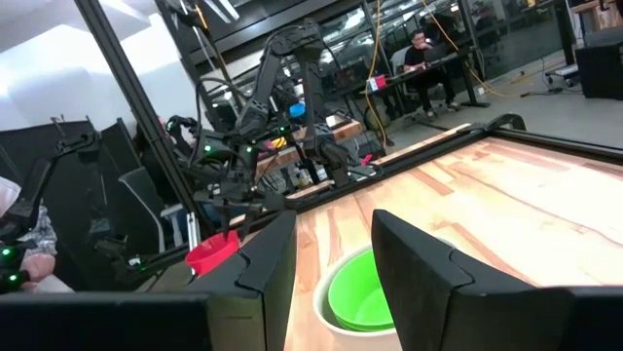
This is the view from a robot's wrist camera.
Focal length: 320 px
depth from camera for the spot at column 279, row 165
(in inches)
69.4

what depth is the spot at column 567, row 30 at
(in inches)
138.1

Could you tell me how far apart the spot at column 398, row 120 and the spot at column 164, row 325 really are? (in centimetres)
439.0

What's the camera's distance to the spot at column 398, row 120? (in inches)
165.3

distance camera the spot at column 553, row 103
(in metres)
3.158

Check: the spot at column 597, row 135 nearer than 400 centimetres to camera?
yes

